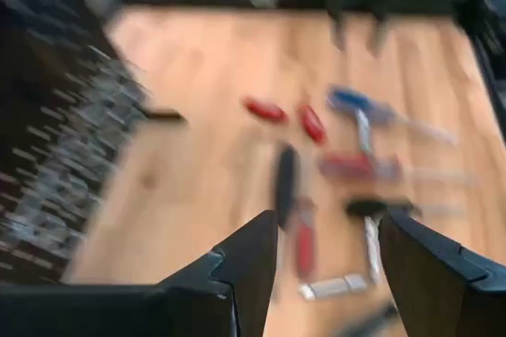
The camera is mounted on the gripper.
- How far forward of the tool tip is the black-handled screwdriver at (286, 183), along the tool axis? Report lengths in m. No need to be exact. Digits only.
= 0.26
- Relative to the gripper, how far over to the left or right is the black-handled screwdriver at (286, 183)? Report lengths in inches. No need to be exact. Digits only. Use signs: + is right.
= -1
